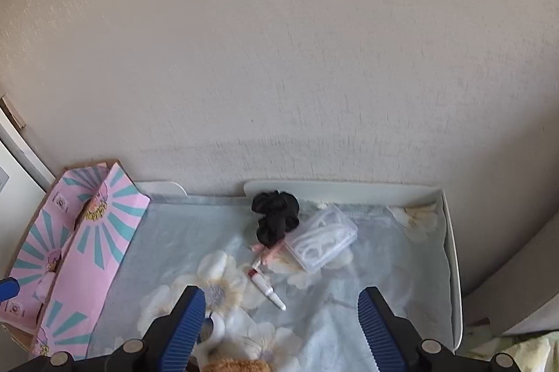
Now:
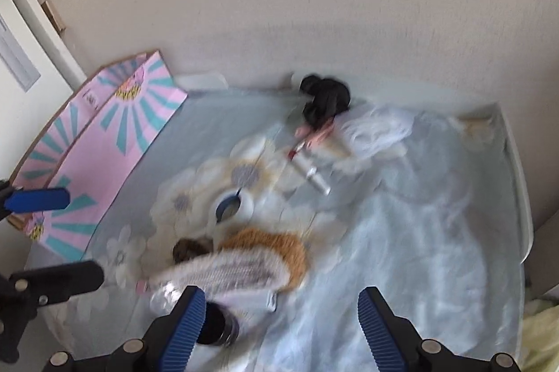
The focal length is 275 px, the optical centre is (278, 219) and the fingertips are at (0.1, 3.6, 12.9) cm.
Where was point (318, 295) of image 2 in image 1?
out of view
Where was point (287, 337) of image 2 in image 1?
out of view
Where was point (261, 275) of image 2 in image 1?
out of view
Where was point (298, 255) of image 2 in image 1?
out of view
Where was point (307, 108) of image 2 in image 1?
[260, 227]
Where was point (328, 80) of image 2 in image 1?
[277, 197]
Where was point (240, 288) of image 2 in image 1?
out of view
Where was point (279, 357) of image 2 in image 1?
out of view
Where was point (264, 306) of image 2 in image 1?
out of view
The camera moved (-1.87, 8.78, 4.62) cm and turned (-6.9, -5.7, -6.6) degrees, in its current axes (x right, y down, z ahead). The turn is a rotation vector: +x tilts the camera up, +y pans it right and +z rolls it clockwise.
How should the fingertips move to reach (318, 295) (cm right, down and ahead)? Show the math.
Match in image 1: out of view, so can't triangulate
Estimated depth ~ 20.4 cm
Right of the camera ~ 3.1 cm
Down from the camera ~ 5.9 cm
Offset = (right, down, depth) - fingertips = (3.1, 5.9, 20.4) - (0.1, 3.6, 12.9) = (3.0, 2.3, 7.5) cm
Is that point where the fingertips would close? no
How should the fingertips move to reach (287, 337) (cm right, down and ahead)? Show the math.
Match in image 1: out of view, so can't triangulate
Estimated depth ~ 19.2 cm
Right of the camera ~ 0.7 cm
Down from the camera ~ 8.8 cm
Offset = (right, down, depth) - fingertips = (0.7, 8.8, 19.2) - (0.1, 3.6, 12.9) = (0.6, 5.2, 6.3) cm
Is that point where the fingertips would close? no
